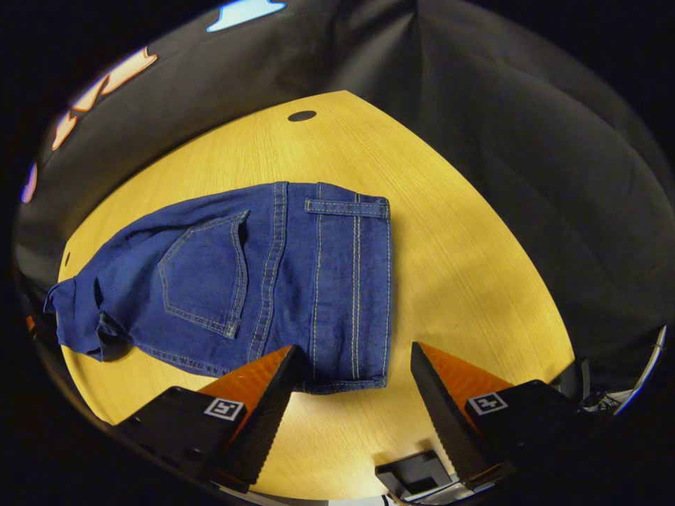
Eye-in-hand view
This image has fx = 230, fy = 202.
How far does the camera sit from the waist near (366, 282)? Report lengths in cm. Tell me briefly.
Its depth is about 16.4 centimetres.
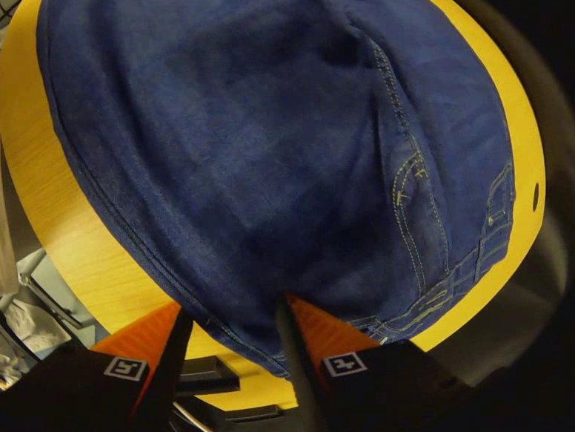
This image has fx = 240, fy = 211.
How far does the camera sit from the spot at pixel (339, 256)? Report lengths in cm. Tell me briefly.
Its depth is about 13.2 centimetres.
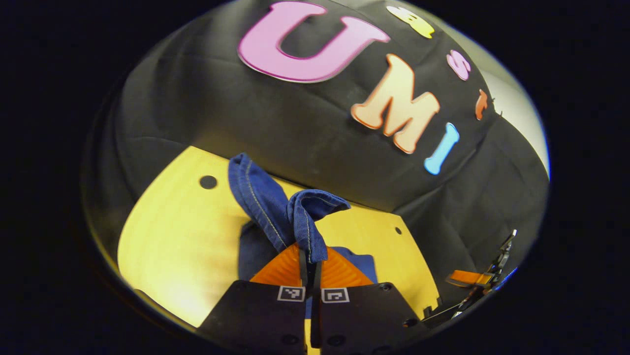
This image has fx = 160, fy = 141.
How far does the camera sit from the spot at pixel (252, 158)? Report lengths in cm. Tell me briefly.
Its depth is about 44.4 centimetres.
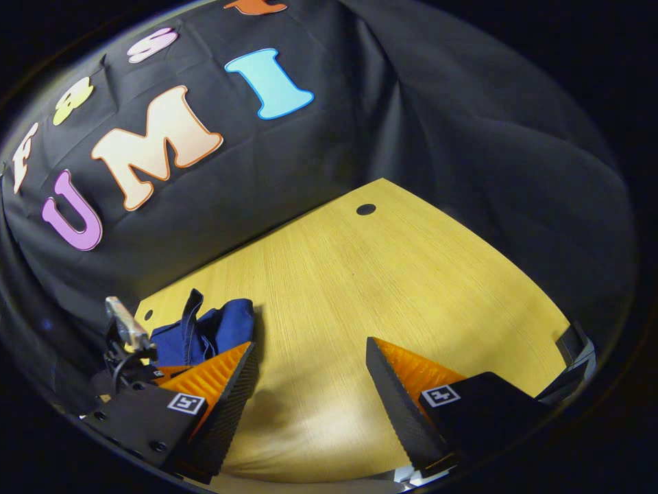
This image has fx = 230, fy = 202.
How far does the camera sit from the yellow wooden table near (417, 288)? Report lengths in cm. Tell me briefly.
Its depth is about 35.6 centimetres.
